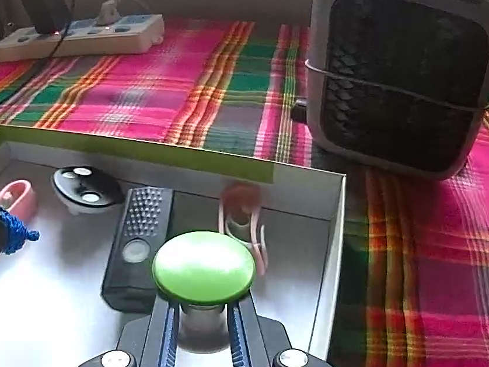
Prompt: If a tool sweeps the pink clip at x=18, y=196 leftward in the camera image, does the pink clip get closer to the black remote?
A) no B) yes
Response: A

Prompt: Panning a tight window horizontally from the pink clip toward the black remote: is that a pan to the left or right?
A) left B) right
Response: B

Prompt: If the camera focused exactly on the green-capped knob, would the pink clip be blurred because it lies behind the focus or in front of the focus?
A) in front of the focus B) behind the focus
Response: B

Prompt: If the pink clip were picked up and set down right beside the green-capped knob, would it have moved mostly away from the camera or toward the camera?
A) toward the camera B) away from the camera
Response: A

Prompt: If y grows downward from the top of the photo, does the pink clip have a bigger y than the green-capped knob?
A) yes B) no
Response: B

